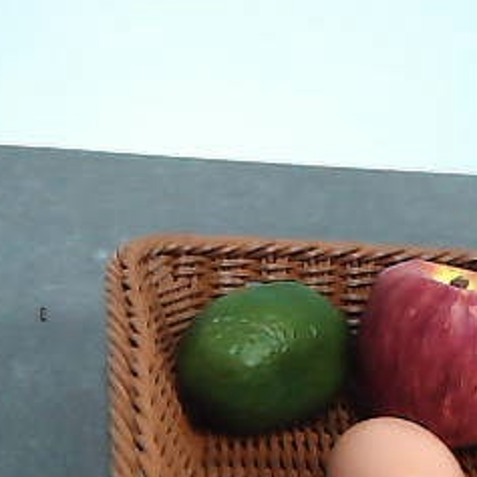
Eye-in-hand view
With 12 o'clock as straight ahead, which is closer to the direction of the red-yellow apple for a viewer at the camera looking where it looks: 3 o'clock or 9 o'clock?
3 o'clock.
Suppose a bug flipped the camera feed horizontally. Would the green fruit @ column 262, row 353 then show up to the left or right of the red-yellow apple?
Right.
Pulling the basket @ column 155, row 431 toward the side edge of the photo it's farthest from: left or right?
Right.
